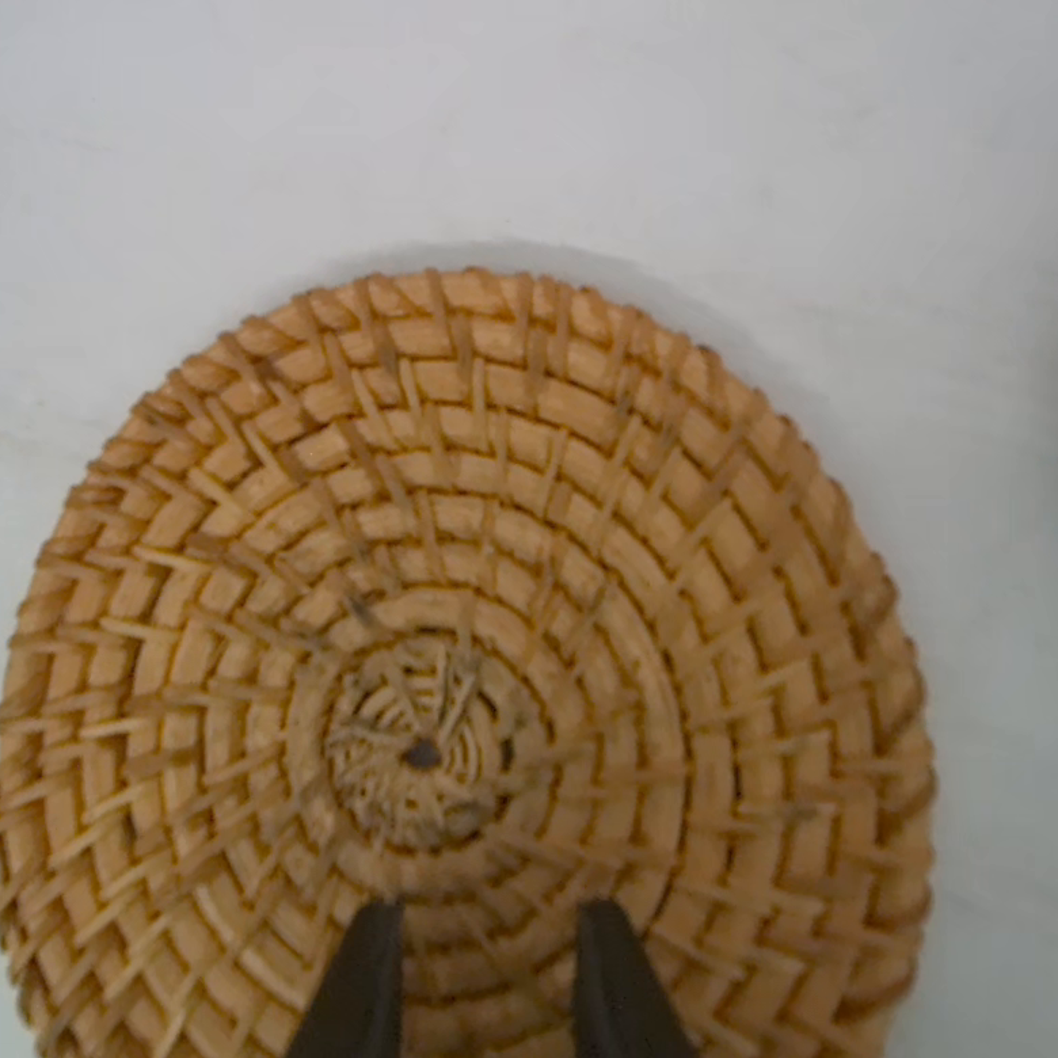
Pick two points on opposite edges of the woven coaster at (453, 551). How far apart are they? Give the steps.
Physical size ≈ 10.0 cm
Edges: (15, 625), (919, 945)
Size in the image = sqrt((919 - 15)^2 + (945 - 625)^2) = 959 px
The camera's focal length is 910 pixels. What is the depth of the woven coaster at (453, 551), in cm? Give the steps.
Distance = focal length * physical size / size in the image = 910 * 10.0 / 959 = 9.5 cm
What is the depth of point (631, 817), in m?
0.093
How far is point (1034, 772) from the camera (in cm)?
9.7
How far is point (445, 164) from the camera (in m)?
0.116
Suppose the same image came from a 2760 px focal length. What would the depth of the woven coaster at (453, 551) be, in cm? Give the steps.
Distance = focal length * physical size / size in the image = 2760 * 10.0 / 959 = 28.8 cm
